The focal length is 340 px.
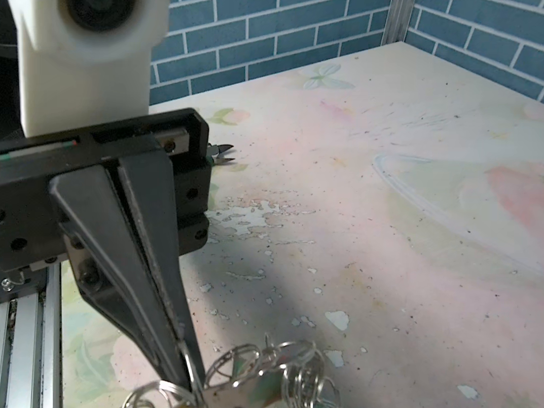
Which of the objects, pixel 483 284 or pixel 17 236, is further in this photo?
pixel 483 284

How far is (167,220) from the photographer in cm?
11.7

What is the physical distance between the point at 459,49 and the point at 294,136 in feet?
1.321

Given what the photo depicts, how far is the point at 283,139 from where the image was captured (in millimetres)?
534

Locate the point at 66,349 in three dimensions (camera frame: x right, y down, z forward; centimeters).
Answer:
(-18.9, 12.7, 27.7)

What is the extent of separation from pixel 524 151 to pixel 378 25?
17.15 inches

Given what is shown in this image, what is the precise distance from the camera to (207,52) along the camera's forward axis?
0.675 meters

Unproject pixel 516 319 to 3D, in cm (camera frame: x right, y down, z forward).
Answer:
(20.2, 9.4, 33.9)

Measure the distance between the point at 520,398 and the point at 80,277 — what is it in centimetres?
32.4

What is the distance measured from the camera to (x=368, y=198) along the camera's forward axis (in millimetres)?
445

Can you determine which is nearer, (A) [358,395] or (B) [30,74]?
(B) [30,74]

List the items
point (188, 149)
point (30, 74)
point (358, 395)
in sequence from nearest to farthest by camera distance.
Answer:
point (30, 74) < point (188, 149) < point (358, 395)

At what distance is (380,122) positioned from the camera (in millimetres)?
570

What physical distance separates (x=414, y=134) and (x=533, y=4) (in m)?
0.269

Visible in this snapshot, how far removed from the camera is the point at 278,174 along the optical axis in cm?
47.4

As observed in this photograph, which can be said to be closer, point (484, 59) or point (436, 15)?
point (484, 59)

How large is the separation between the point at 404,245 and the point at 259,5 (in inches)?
19.93

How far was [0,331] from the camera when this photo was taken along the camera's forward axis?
0.282 meters

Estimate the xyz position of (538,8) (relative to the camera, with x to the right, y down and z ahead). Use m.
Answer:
(0.376, -0.266, 0.624)

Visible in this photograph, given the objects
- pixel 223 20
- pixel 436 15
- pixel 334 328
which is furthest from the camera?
pixel 436 15

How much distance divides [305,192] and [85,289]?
0.354 m

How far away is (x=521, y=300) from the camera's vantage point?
35.4 cm

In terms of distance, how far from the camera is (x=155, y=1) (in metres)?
0.080
